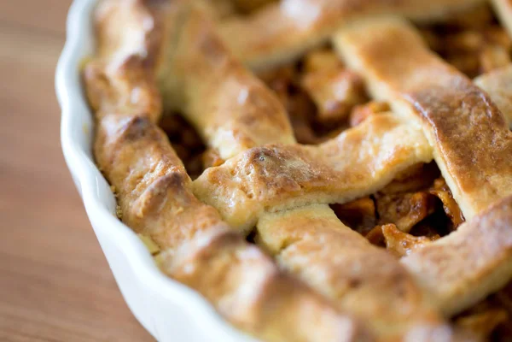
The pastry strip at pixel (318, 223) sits twenty-seven centimetres from the camera.
